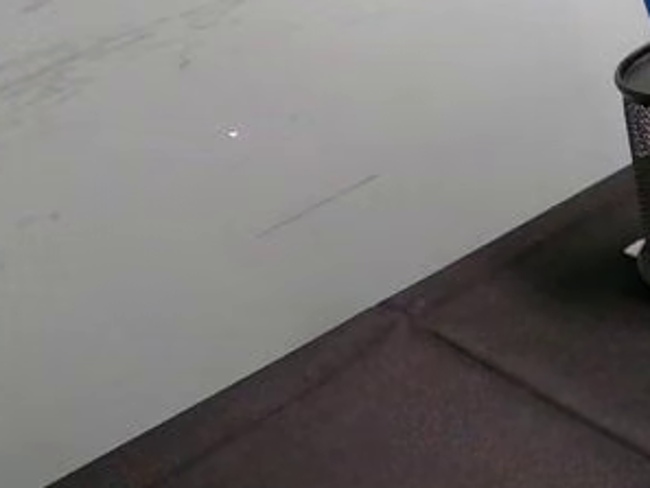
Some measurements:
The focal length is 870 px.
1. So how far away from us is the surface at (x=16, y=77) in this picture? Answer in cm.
Around 61.7 cm.
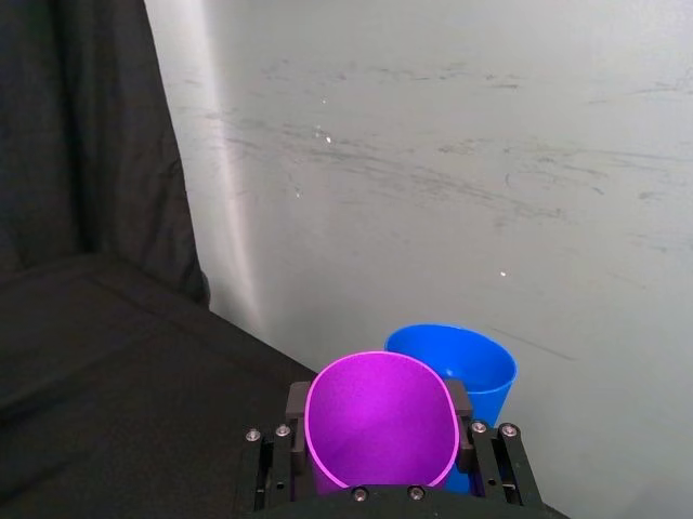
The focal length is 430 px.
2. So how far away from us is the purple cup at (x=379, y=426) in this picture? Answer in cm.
Around 16.7 cm.
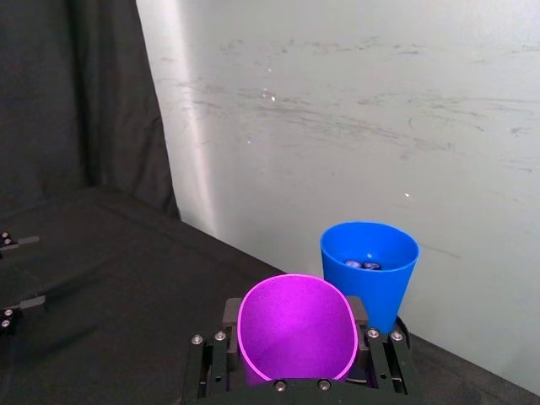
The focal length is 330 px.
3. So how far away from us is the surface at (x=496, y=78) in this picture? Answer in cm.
Around 45.1 cm.
